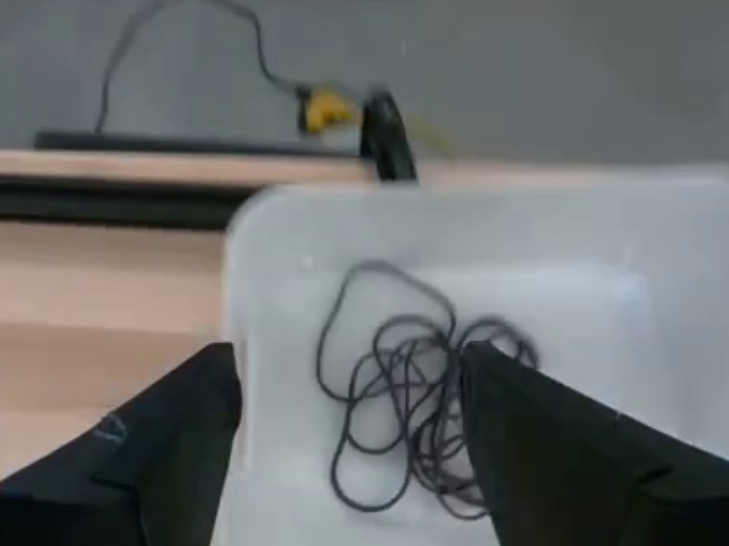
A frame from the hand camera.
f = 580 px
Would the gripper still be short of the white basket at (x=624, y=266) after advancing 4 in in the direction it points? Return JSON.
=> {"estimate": true}
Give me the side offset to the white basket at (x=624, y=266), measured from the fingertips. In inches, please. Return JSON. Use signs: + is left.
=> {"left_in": -5.4}
